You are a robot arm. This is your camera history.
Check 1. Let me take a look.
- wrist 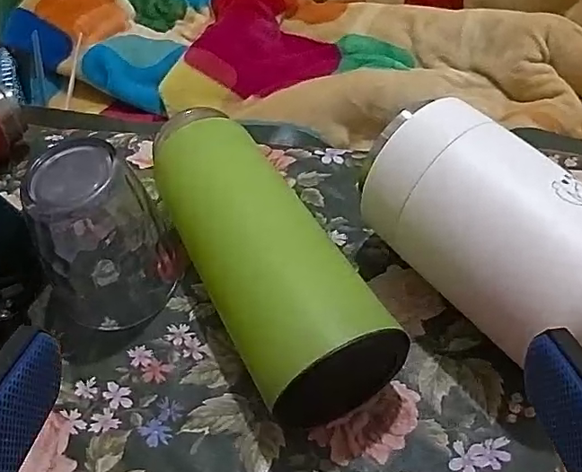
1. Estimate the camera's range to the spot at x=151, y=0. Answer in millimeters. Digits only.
719
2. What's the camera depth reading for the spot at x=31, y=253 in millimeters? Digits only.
287
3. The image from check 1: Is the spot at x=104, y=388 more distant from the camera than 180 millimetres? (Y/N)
Y.
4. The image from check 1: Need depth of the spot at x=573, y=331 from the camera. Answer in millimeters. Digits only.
196
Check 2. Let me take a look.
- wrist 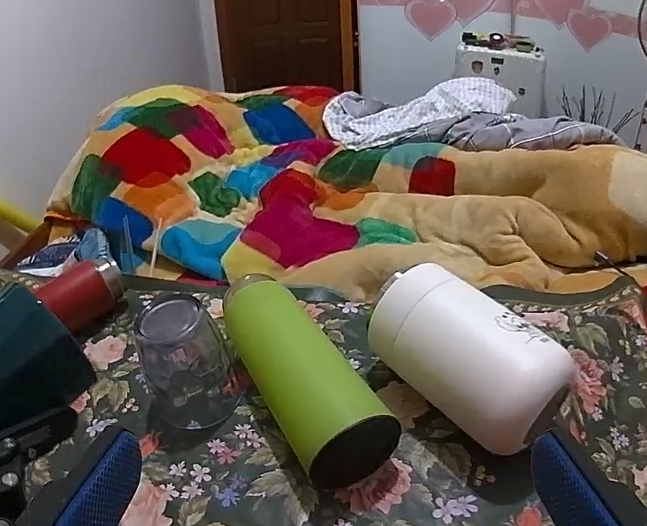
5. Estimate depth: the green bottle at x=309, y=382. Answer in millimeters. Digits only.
281
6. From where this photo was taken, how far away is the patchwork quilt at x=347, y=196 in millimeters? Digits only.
779
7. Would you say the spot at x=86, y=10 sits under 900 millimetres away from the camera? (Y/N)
N.
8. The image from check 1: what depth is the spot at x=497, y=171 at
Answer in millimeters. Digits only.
225
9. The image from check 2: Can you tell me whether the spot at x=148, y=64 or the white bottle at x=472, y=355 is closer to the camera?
white bottle at x=472, y=355
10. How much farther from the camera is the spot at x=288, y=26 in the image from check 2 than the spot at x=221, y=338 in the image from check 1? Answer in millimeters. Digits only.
2261
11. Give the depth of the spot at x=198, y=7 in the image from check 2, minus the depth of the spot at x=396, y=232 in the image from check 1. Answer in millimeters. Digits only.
2279
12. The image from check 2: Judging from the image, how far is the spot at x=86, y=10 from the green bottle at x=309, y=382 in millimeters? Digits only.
2017
